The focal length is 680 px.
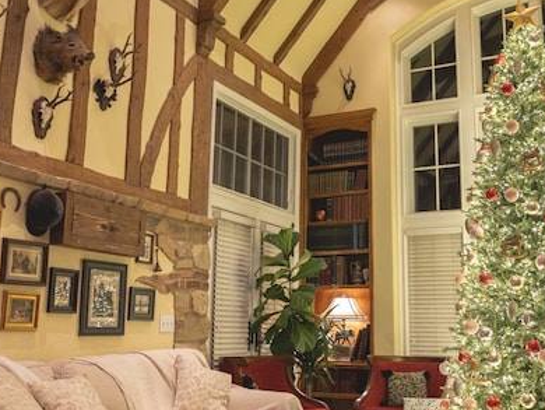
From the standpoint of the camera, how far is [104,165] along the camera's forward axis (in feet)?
16.4

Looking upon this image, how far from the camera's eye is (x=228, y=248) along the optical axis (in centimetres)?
654

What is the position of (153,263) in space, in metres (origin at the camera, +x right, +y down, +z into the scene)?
(-0.93, 0.45, 5.32)

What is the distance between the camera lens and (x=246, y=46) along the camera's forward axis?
22.7 feet

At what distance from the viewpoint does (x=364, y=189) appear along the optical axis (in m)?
7.58

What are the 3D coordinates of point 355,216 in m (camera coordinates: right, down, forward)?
(0.93, 0.12, 7.56)

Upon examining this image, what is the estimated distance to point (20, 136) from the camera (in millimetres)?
4312

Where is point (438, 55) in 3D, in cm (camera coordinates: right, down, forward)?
(192, -173, 776)

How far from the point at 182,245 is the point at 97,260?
992 millimetres

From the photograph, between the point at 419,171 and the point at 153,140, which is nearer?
the point at 153,140

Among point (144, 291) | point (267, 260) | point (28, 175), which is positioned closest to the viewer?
point (28, 175)

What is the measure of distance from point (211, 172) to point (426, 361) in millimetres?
2672

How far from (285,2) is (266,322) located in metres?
3.33

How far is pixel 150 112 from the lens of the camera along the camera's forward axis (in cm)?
554

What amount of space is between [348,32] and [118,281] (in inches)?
175

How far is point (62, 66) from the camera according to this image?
177 inches

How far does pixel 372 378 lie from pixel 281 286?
1.21 m

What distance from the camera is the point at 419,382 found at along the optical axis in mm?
6211

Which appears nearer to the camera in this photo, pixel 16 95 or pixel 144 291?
pixel 16 95

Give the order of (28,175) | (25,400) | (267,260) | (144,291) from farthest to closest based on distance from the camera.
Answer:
(267,260) > (144,291) > (28,175) > (25,400)

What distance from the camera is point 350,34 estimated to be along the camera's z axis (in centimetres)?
796

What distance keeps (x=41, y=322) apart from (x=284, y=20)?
4.31 metres

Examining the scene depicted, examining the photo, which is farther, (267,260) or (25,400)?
(267,260)
